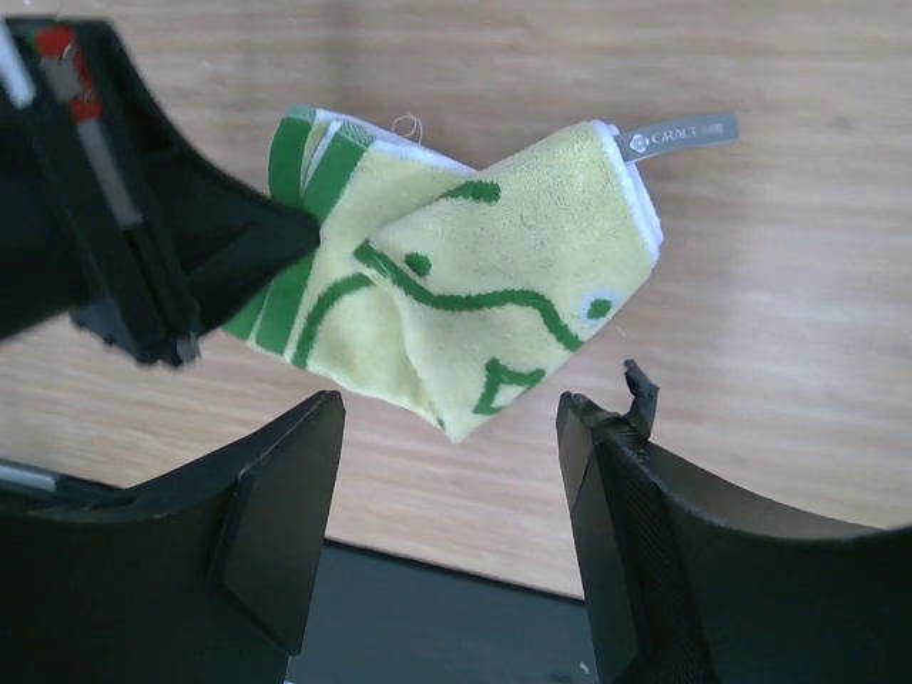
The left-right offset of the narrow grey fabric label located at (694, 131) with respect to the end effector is 10.6 cm right.
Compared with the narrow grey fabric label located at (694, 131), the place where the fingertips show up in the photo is lower.
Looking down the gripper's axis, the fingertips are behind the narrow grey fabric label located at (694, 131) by 14.4 cm.
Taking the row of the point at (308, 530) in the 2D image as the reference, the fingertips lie above it.
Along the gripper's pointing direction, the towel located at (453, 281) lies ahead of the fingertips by 9.1 cm.
